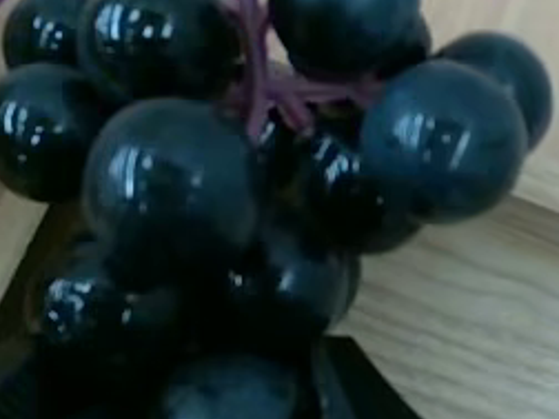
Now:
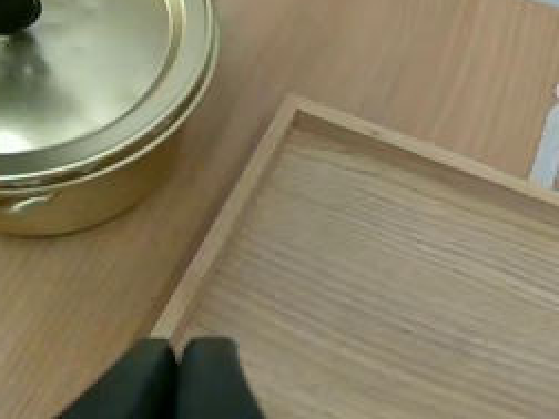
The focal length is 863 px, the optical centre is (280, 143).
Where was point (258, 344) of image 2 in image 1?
out of view
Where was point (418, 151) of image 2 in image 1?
hidden
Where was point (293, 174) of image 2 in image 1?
hidden
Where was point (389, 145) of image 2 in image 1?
hidden
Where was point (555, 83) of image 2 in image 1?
out of view
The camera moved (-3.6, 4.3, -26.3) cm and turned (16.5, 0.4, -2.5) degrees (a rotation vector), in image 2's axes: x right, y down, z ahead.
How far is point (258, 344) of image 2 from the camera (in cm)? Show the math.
In image 1: out of view, so can't triangulate
Estimated depth ≈ 36.0 cm
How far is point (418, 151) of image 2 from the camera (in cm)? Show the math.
In image 1: hidden, so can't triangulate
Estimated depth ≈ 40.4 cm
